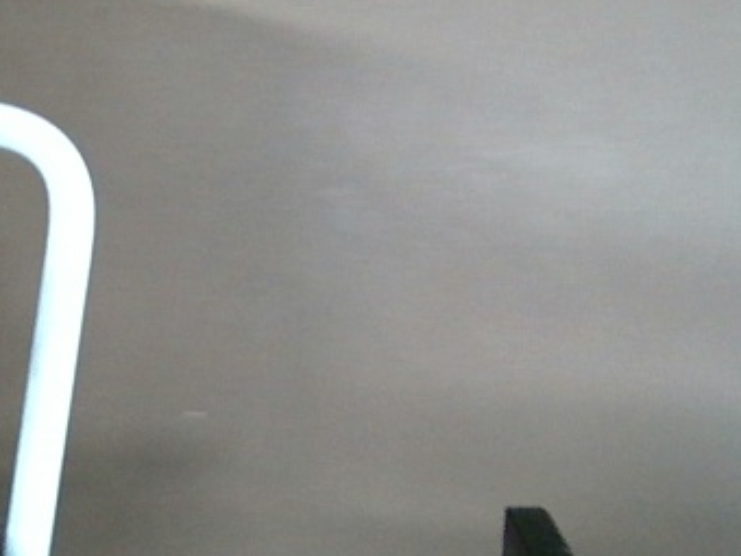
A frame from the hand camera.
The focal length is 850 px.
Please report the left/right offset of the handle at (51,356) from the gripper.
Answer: 1.1 in left
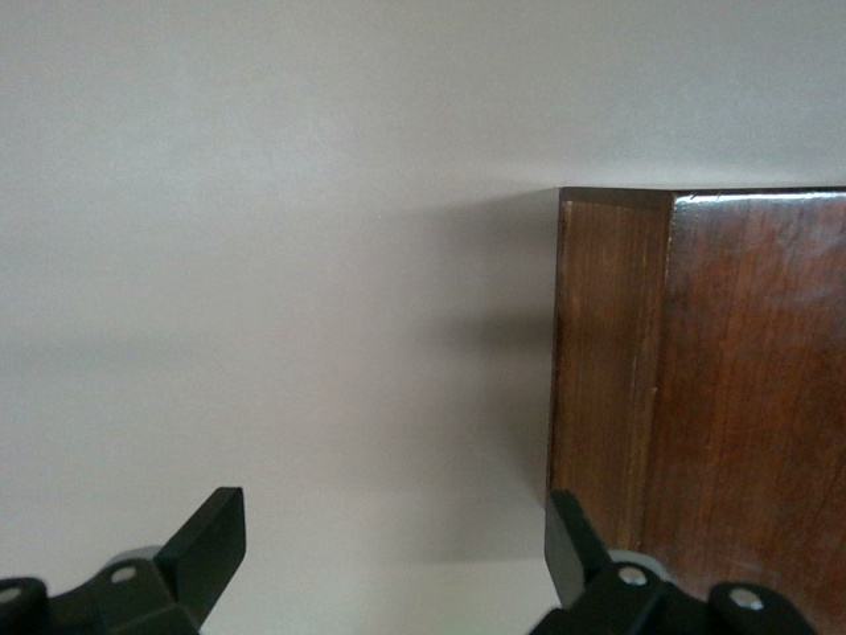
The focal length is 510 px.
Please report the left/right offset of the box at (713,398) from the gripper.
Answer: 7.1 in right
